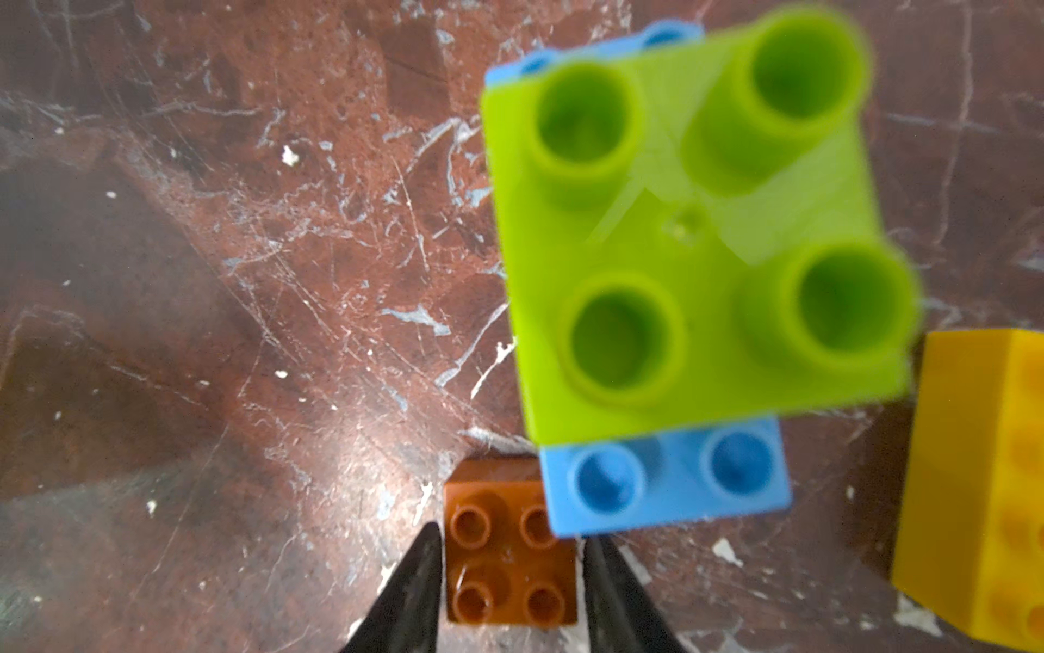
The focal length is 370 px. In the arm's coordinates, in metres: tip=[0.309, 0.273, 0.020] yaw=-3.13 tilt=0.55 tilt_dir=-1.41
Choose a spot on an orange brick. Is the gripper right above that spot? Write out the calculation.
Orange brick: at (510, 565)
Spot straight below the gripper: (513, 538)
Gap right in the picture ≈ 0.001 m
Gap up in the picture ≈ -0.002 m
Picture right, in the arm's axes = (cos(yaw), sin(yaw)) = (cos(-3.13), sin(-3.13)) = (-1.000, -0.012)
Picture up, in the arm's axes = (-sin(yaw), cos(yaw)) = (0.012, -1.000)
Move = gap right × picture right + gap up × picture up = 0.001 × (-1.000, -0.012) + (-0.002) × (0.012, -1.000) = (-0.001, 0.002) m
New position = tip + move = (0.309, 0.273) + (-0.001, 0.002) = (0.308, 0.275) m
Length of the move = √((-0.001)² + 0.002²) = 0.002 m
Lined up (within 0.02 m)? 0.002 < 0.02, so yes
